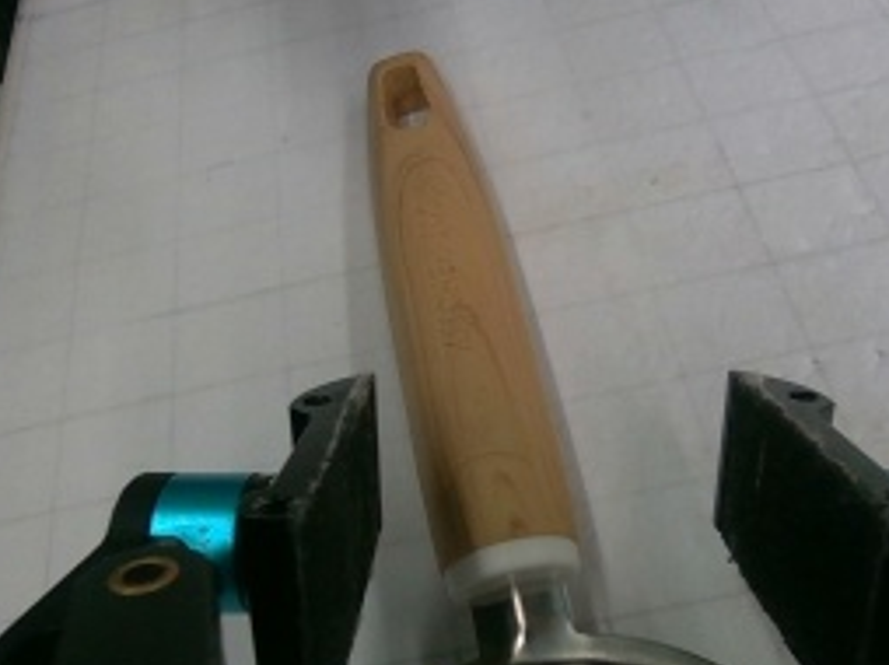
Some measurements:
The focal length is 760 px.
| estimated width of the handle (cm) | 2.2 |
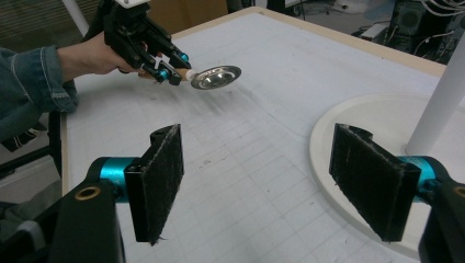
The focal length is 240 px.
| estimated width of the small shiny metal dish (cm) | 2.9 |
